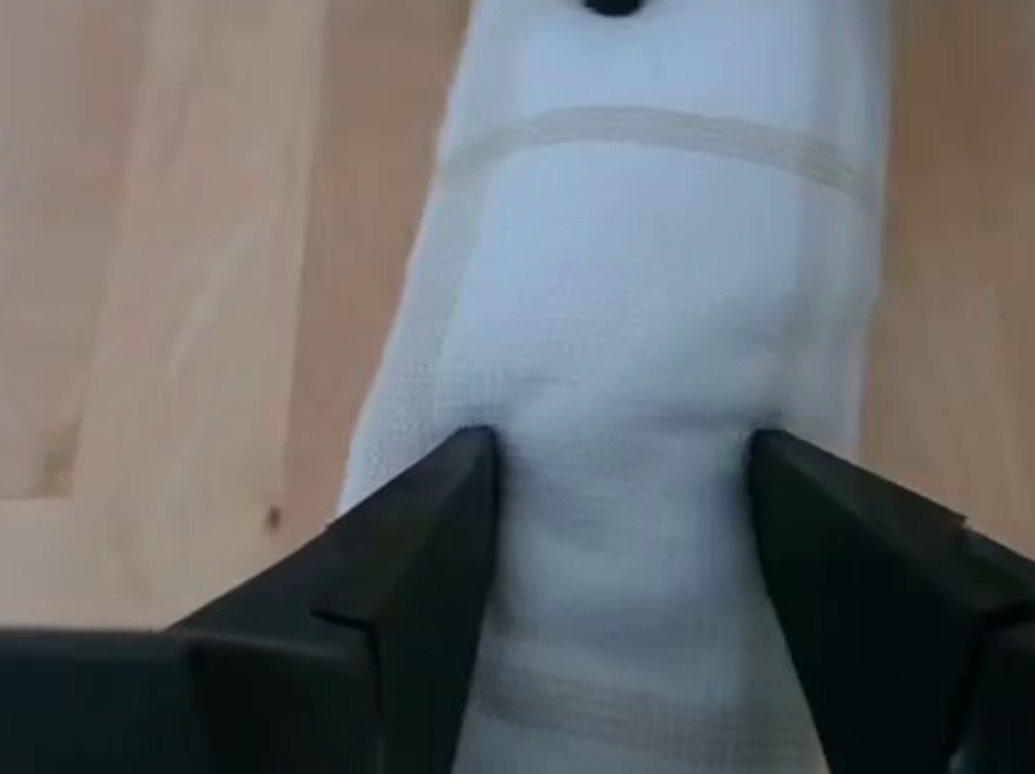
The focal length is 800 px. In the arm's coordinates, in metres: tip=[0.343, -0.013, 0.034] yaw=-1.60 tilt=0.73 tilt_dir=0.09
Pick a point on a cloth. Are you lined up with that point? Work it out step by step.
Cloth: pixel (640, 286)
Going straight down, the gripper lands at: (625, 479)
Offset right in the image ≈ 0.003 m
Offset up in the image ≈ 0.026 m
Image right, in the arm's axes = (cos(yaw), sin(yaw)) = (cos(-1.60), sin(-1.60)) = (-0.029, -1.000)
Image up, in the arm's axes = (-sin(yaw), cos(yaw)) = (1.000, -0.029)
Move = offset right × image right + offset up × image up = 0.003 × (-0.029, -1.000) + 0.026 × (1.000, -0.029) = (0.026, -0.004) m
Goal = tip + move = (0.343, -0.013) + (0.026, -0.004) = (0.369, -0.017) m
Distance to move = √(0.026² + (-0.004)²) = 0.026 m
Lined up (within 0.02 m)? 0.026 ≥ 0.02, so no
